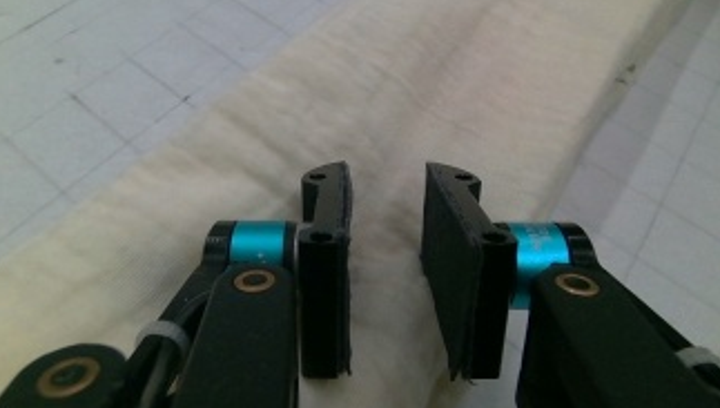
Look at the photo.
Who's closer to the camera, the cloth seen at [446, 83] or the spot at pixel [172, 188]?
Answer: The spot at pixel [172, 188]
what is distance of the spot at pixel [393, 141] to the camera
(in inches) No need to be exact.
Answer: ~5 inches
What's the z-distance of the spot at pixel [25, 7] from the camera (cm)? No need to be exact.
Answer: ~15 centimetres
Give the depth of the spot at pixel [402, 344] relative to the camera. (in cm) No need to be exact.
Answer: ~9 centimetres
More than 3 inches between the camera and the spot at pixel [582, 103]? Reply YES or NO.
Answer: YES
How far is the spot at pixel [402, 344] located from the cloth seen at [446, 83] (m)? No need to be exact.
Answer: ~0.08 metres
